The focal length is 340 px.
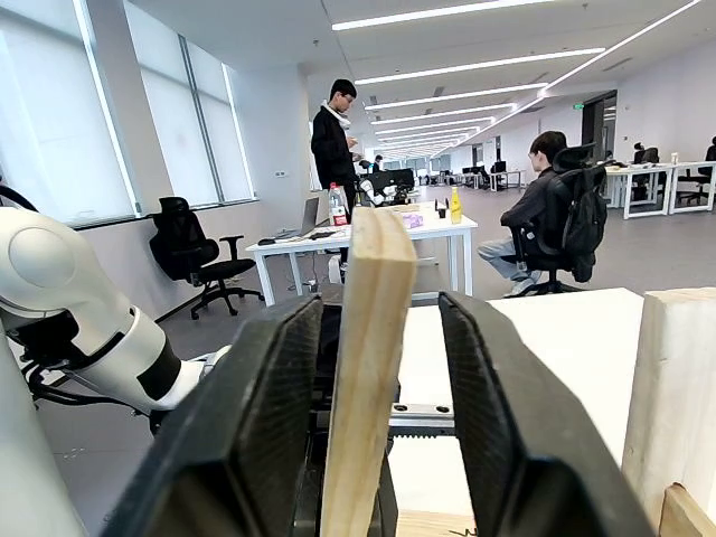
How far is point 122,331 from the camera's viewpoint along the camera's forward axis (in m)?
0.294

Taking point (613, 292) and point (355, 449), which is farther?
point (613, 292)

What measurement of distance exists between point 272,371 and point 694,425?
0.215 metres

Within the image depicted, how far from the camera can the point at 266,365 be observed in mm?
65

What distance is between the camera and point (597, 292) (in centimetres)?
76.4

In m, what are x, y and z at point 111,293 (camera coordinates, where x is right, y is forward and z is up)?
(-0.222, 0.290, -0.008)

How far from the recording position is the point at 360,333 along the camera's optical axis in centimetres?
8.4

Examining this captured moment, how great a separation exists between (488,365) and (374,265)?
33mm

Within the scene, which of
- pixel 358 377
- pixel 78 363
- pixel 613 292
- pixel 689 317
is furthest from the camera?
pixel 613 292

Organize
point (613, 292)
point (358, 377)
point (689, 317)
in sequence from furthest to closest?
point (613, 292) > point (689, 317) > point (358, 377)

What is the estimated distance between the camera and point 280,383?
2.74 inches

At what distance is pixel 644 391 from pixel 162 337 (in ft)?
1.236

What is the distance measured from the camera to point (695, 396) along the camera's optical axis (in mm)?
165

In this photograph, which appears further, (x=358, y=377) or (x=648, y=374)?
(x=648, y=374)

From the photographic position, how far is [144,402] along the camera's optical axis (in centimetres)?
31.6

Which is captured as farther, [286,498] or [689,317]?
[689,317]

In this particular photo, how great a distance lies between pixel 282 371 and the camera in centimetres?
7.2

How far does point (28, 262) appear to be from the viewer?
0.231 m

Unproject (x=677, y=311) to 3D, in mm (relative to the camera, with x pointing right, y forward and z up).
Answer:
(144, 159, -13)

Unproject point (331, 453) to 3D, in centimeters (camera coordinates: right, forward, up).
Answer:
(-1.2, 10.1, -5.0)

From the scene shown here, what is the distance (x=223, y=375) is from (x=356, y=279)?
0.035 meters

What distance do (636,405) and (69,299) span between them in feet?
1.243

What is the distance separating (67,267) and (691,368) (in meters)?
0.394
